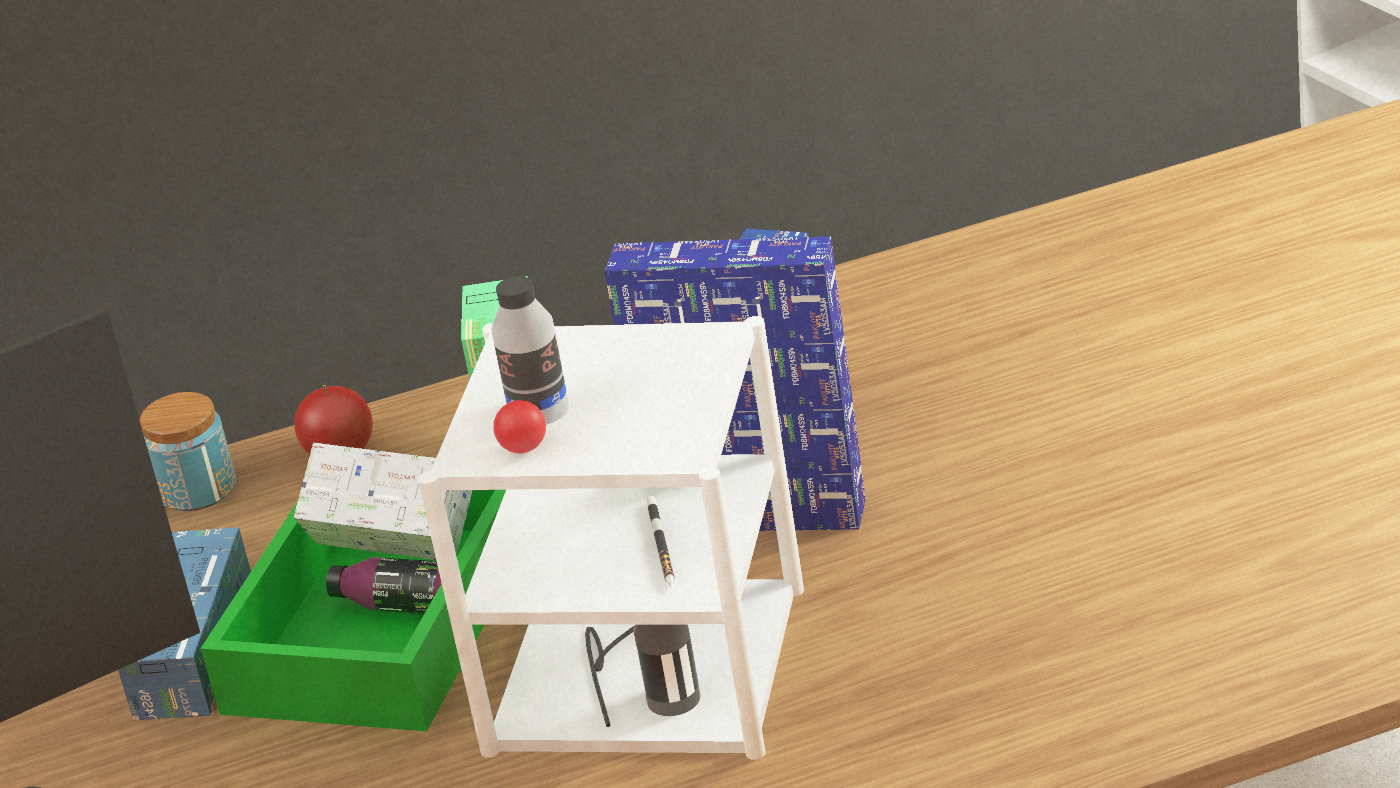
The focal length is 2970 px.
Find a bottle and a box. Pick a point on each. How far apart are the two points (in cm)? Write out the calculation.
Bottle: pixel (667, 668), depth ≈ 251.1 cm
Box: pixel (372, 501), depth ≈ 267.7 cm
Difference across the image ≈ 30.0 cm
Depth difference = 267.7 − 251.1 = 16.6 cm
Straight-line distance = √(difference across the image² + depth difference²) = √(30.0² + 16.6²) = 34.3 cm
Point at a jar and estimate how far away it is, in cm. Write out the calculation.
Location: (188, 451)
Edges: (172, 394), (205, 507)
Size in pixels = √((205 − 172)² + (507 − 394)²) = 118 px
True size ≈ 11.6 cm
Depth = focal length × true size / size in pixels = 2970 × 11.6 / 118 = 292.0 cm
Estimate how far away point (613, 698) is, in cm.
257.0
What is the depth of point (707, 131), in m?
3.36
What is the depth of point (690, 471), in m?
2.35
